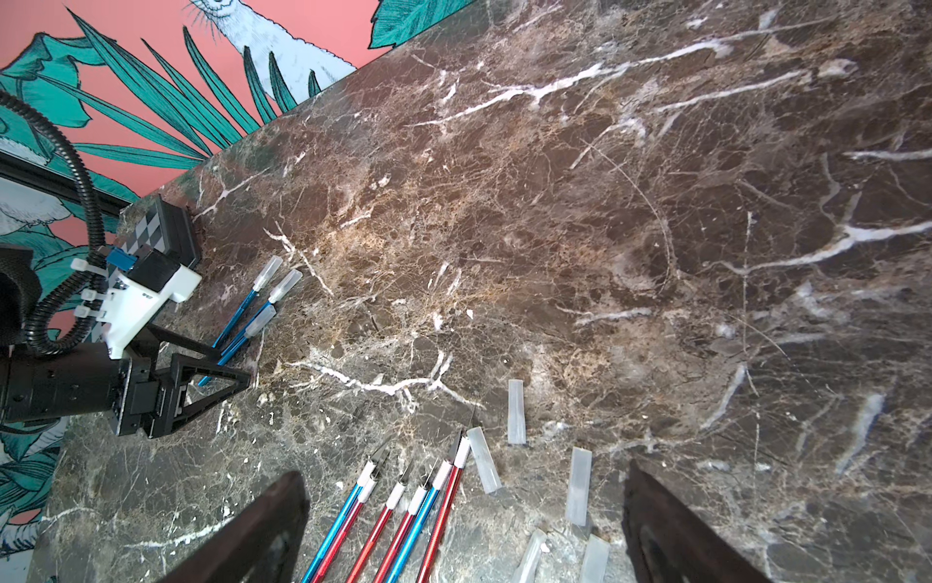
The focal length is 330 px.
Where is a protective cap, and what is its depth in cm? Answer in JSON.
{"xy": [292, 278], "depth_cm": 37.1}
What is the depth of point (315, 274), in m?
0.365
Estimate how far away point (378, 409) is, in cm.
29.0
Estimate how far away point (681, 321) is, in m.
0.207
